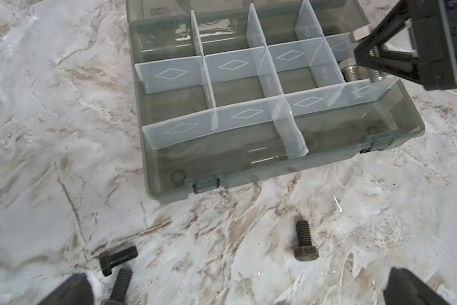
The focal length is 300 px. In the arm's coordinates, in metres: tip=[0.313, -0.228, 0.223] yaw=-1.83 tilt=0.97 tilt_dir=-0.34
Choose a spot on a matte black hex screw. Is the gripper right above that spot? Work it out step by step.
Matte black hex screw: pixel (304, 252)
Where the gripper would land: (215, 290)
Gap right in the picture ~ 0.083 m
Gap up in the picture ~ 0.028 m
Picture right, in the arm's axes = (cos(yaw), sin(yaw)) = (cos(-1.83), sin(-1.83)) = (-0.256, -0.967)
Picture up, in the arm's axes = (-sin(yaw), cos(yaw)) = (0.967, -0.256)
Move = gap right * picture right + gap up * picture up = 0.083 * (-0.256, -0.967) + 0.028 * (0.967, -0.256) = (0.006, -0.087) m
New position = tip + move = (0.313, -0.228) + (0.006, -0.087) = (0.319, -0.315) m
Length of the move = sqrt(0.006**2 + (-0.087)**2) = 0.087 m
Lined up (within 0.02 m)? 0.087 >= 0.02, so no
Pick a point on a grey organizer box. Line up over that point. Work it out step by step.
Grey organizer box: pixel (251, 110)
Where the gripper would land: (215, 290)
Gap right in the picture ~ 0.032 m
Gap up in the picture ~ 0.157 m
Picture right, in the arm's axes = (cos(yaw), sin(yaw)) = (cos(-1.83), sin(-1.83)) = (-0.256, -0.967)
Picture up, in the arm's axes = (-sin(yaw), cos(yaw)) = (0.967, -0.256)
Move = gap right * picture right + gap up * picture up = 0.032 * (-0.256, -0.967) + 0.157 * (0.967, -0.256) = (0.144, -0.071) m
New position = tip + move = (0.313, -0.228) + (0.144, -0.071) = (0.457, -0.299) m
Length of the move = sqrt(0.144**2 + (-0.071)**2) = 0.161 m
Lined up to begin with (within 0.02 m)? 0.161 >= 0.02, so no
